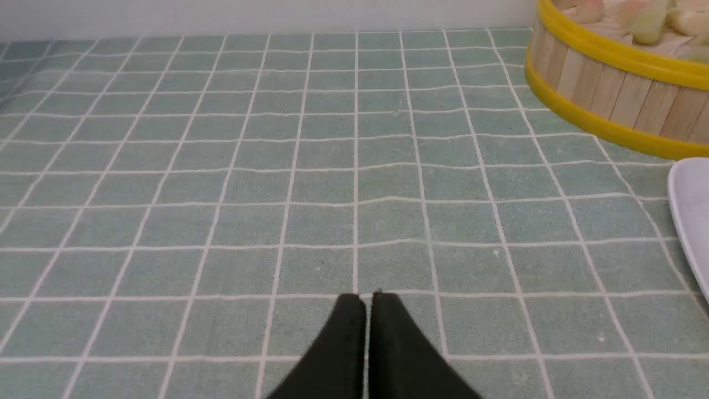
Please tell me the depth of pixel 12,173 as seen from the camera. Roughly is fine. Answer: Depth: 38cm.
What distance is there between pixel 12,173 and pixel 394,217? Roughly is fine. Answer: Close to 29cm.
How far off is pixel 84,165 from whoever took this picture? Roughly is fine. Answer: 39cm or so.
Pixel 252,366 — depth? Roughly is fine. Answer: Pixel 252,366 sits about 26cm away.
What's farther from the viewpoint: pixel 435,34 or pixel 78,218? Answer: Pixel 435,34 is further away.
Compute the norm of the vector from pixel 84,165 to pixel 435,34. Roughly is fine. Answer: Close to 37cm.
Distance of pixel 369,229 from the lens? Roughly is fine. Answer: Estimated at 33cm.
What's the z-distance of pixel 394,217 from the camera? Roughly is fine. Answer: 34cm from the camera.
